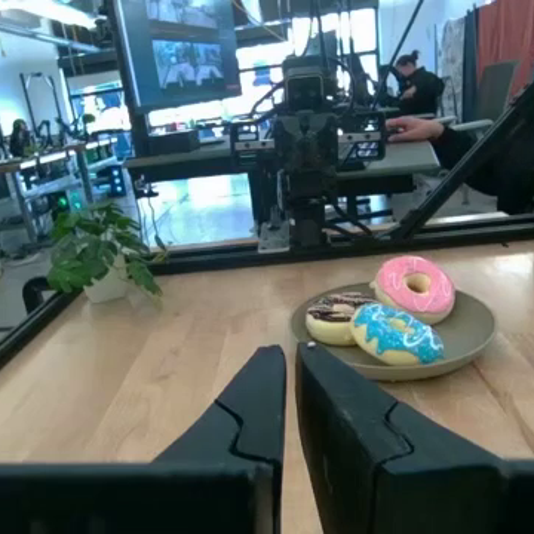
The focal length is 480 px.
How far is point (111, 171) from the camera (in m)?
4.111
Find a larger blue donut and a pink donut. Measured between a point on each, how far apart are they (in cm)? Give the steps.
Larger blue donut: pixel (395, 338), depth ≈ 39.5 cm
Pink donut: pixel (411, 284), depth ≈ 49.4 cm
Difference in the image plane ≈ 6.5 cm
Depth difference = 49.4 - 39.5 = 9.9 cm
Total distance = √(difference in the image plane² + depth difference²) = √(6.5² + 9.9²) = 11.8 cm
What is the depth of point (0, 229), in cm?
357.9
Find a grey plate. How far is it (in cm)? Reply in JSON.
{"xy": [467, 328], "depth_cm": 44.8}
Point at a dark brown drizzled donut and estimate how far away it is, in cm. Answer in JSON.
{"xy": [322, 312], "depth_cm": 48.7}
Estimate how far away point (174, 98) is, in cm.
119.2
